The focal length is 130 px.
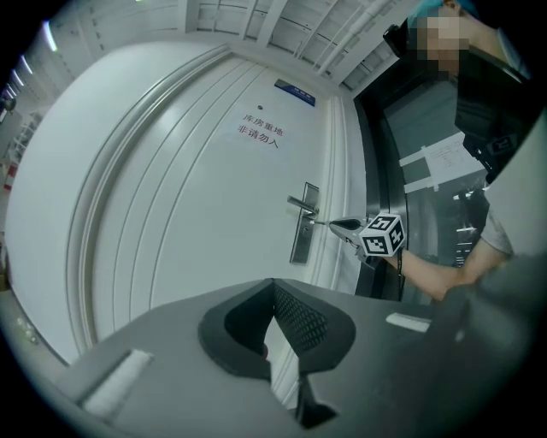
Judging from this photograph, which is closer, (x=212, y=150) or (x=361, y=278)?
(x=212, y=150)

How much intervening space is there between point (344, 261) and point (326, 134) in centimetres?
68.0

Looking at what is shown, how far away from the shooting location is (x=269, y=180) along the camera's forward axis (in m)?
0.481

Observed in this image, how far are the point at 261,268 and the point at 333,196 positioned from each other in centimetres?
41.7

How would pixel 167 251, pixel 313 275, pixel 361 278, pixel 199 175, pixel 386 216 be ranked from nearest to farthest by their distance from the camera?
pixel 386 216
pixel 167 251
pixel 199 175
pixel 313 275
pixel 361 278

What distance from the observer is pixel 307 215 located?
1.647 ft

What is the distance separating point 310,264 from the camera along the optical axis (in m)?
0.471

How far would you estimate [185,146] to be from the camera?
392 mm

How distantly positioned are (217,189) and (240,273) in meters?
0.295

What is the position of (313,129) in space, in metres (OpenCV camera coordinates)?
(0.212, -0.473, 0.613)

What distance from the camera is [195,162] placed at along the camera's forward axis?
400 millimetres

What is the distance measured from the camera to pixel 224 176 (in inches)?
16.87

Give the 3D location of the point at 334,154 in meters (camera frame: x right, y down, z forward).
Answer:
(0.308, -0.315, 0.588)

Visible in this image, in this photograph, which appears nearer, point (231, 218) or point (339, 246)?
point (231, 218)

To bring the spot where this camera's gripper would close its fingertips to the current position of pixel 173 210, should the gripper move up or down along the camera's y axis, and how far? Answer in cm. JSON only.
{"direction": "up", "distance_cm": 6.9}

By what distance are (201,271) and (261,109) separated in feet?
2.424

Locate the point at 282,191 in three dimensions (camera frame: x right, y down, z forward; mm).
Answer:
(31, -95, 492)

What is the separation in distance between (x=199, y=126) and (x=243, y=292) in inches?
23.90

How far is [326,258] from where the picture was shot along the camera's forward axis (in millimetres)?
463

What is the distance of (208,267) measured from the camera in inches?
14.65

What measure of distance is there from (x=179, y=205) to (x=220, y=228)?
16.2 centimetres

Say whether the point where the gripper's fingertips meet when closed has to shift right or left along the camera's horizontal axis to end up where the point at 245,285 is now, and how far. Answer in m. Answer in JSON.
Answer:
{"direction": "left", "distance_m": 0.030}

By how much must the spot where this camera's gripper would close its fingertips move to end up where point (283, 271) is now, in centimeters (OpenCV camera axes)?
(2.4, 15.0, 33.4)

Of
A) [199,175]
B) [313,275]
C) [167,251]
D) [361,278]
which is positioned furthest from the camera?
[361,278]

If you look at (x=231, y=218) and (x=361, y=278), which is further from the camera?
(x=361, y=278)

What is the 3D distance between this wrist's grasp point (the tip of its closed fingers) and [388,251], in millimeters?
252

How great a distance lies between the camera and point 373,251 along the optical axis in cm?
24.2
